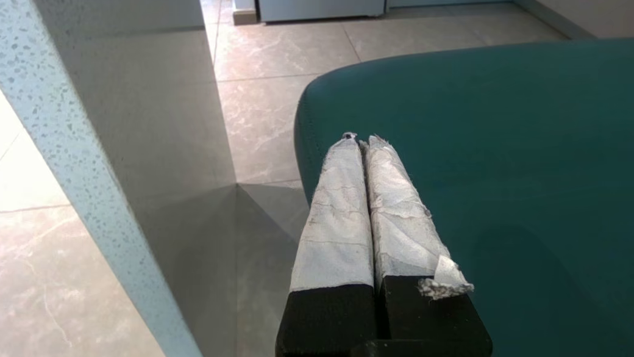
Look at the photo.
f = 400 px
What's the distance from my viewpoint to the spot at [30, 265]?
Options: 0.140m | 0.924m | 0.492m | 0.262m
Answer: 0.924m
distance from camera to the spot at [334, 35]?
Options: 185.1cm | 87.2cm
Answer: 185.1cm
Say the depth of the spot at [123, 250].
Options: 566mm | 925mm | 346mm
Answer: 346mm
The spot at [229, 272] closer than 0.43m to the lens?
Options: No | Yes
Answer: No
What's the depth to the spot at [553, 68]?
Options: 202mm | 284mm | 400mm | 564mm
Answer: 284mm
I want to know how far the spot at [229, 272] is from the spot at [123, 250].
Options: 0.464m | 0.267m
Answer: 0.464m
